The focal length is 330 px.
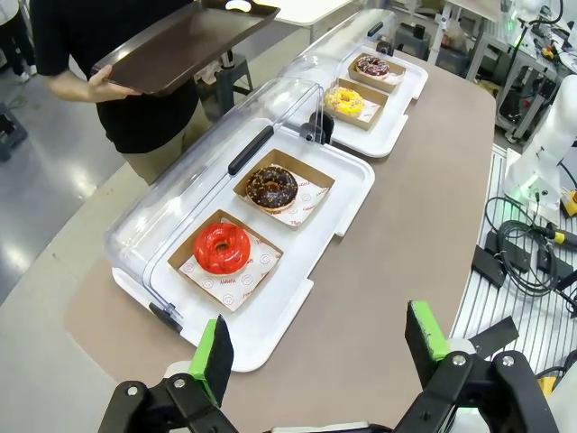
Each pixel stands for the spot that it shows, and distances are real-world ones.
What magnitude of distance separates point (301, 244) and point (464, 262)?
315mm

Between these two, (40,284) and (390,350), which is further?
(40,284)

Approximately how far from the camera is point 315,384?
1.444 feet

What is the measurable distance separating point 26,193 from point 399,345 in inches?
90.64

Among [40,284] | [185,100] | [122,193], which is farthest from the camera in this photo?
[122,193]

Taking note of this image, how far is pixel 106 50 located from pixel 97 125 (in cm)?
170.9

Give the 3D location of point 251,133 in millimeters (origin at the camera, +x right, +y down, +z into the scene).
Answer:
(-49, -118, 433)

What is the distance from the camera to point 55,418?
1034 mm

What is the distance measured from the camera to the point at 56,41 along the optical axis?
51.9 centimetres

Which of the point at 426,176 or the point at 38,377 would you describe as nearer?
the point at 426,176

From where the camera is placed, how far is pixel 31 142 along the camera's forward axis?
1934mm

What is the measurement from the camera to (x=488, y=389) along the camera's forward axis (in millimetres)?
81

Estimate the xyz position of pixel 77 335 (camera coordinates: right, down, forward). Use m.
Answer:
(-0.358, 0.196, 0.456)

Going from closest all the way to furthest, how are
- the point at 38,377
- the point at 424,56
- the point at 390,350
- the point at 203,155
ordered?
1. the point at 203,155
2. the point at 390,350
3. the point at 38,377
4. the point at 424,56

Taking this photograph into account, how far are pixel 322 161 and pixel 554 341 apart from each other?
75.7cm

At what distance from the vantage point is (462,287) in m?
0.53

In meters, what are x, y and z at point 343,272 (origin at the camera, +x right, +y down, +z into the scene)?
(0.095, 0.087, 0.537)

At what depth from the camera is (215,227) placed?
1.730 ft

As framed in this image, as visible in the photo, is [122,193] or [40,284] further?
[122,193]

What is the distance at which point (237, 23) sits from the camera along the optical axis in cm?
65.6

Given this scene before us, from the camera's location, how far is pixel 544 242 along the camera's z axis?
72.8 centimetres

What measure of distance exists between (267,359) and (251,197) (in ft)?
0.91

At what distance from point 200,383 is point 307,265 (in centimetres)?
43.8
